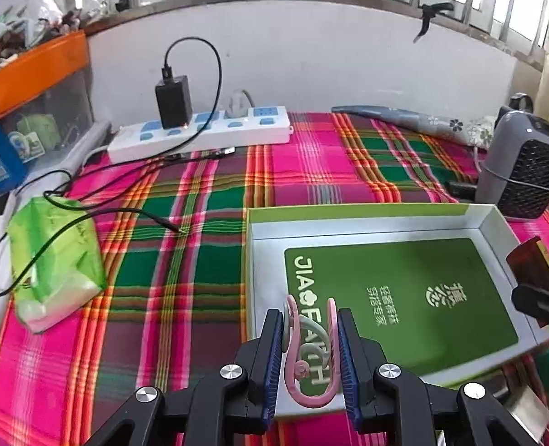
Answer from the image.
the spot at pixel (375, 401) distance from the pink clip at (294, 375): 0.041 m.
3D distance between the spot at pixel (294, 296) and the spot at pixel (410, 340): 0.089 m.
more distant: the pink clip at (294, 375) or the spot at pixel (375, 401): The pink clip at (294, 375).
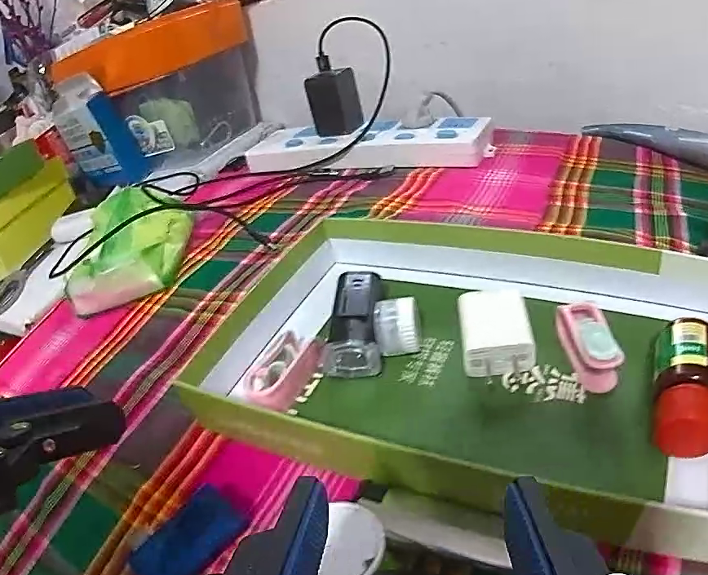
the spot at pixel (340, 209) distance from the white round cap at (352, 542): 0.301 m.
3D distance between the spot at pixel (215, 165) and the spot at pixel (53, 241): 0.235 m.
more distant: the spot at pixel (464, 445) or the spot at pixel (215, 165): The spot at pixel (215, 165).
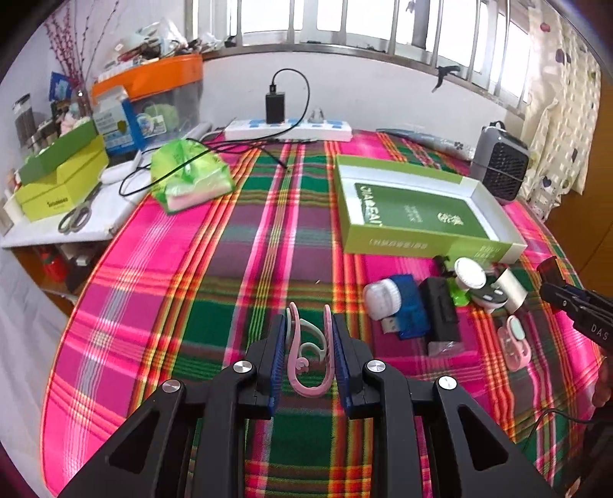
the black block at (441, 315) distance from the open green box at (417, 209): 0.161 m.
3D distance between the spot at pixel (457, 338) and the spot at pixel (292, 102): 0.656 m.
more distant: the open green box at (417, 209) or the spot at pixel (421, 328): The open green box at (417, 209).
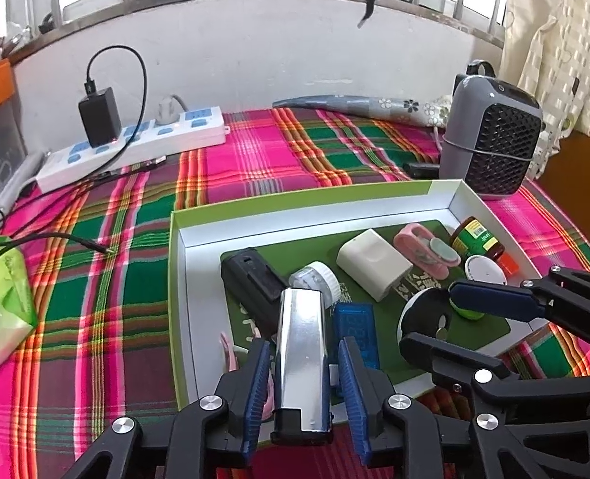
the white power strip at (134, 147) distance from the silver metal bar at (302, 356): 0.299 m.
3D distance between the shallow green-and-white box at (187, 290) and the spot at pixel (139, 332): 0.042 m.
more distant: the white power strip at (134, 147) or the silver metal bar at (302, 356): The white power strip.
